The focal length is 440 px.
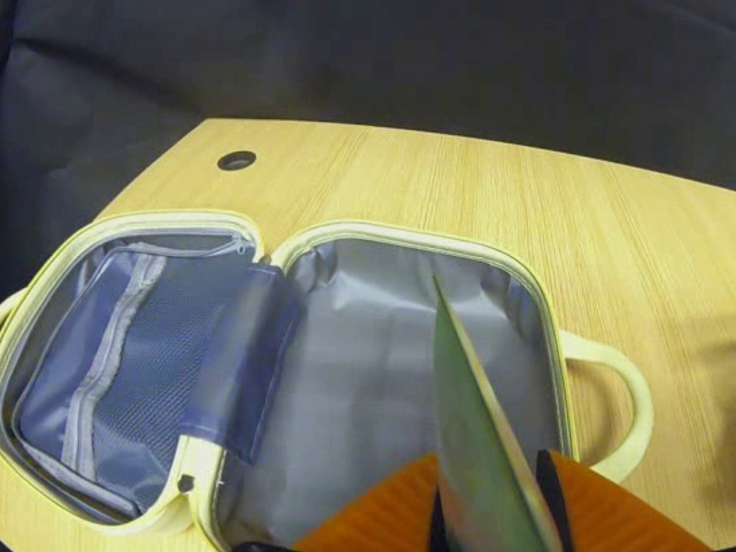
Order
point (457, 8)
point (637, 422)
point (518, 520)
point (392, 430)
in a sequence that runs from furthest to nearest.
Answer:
point (457, 8)
point (392, 430)
point (637, 422)
point (518, 520)

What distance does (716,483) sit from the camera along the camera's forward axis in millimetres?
219

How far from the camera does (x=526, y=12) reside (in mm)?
395

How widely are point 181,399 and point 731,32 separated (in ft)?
2.39

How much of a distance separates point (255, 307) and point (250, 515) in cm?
15.6

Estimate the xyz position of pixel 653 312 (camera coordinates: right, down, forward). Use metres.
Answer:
(0.276, 0.043, 0.351)

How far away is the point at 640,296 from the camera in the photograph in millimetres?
367

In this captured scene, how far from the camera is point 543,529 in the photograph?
69mm

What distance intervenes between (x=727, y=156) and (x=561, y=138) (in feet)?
0.90

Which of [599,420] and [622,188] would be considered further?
[622,188]

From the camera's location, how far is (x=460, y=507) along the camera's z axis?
88 mm

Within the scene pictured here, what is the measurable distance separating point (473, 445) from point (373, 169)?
0.48m

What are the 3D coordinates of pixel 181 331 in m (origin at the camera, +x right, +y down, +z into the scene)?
(-0.152, 0.048, 0.318)

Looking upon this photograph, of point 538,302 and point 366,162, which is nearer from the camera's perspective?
point 538,302

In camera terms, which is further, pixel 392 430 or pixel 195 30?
pixel 195 30

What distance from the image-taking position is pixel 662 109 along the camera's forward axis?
1.451 feet

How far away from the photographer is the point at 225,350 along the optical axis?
0.863 feet

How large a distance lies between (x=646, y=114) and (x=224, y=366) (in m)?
0.60

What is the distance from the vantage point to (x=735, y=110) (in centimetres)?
39.4

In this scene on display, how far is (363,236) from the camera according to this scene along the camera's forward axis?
1.153 ft

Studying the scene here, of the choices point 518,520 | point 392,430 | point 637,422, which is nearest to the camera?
point 518,520

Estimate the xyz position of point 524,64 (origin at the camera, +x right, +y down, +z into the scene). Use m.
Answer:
(0.179, -0.309, 0.458)

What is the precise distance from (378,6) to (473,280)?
15.86 inches
